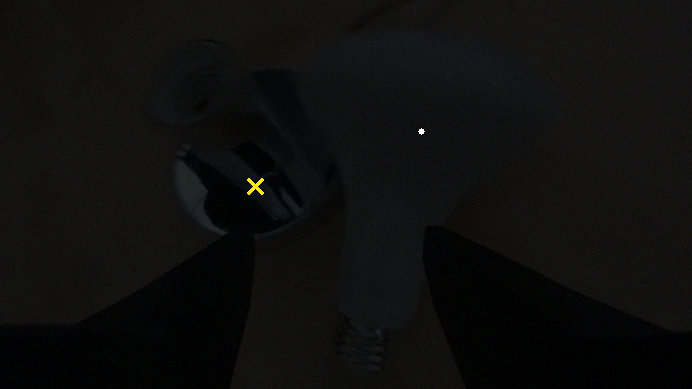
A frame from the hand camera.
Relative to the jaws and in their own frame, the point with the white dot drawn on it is 1.1 inches right, 0.9 inches up and 1.2 inches forward.
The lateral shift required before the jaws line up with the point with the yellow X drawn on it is 1.3 inches left.
